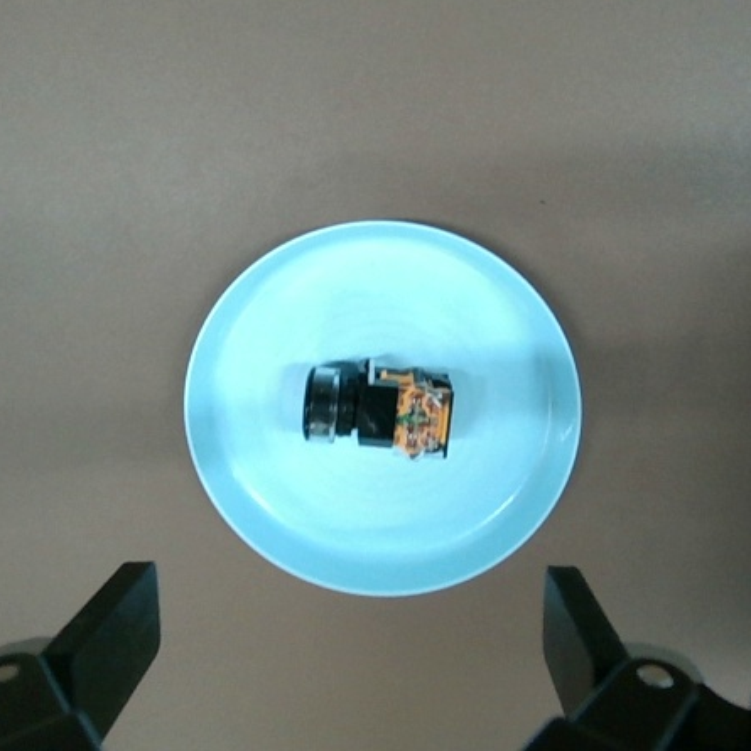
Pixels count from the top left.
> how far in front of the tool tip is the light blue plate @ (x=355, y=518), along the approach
16.9 cm.
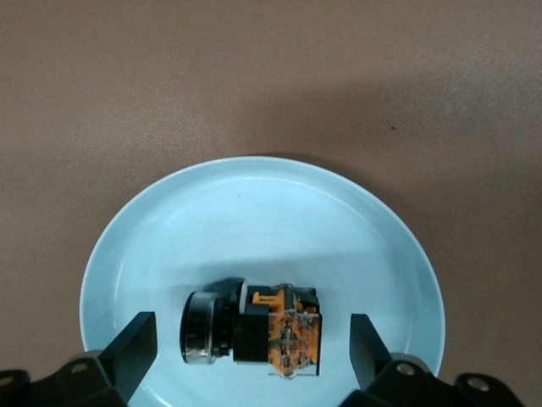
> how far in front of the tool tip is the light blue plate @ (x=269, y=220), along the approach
0.7 cm.
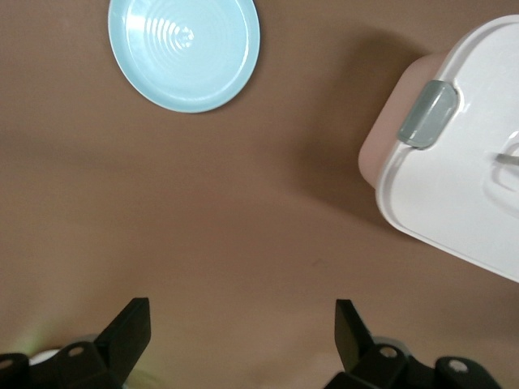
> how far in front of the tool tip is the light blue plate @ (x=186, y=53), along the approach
26.3 cm.
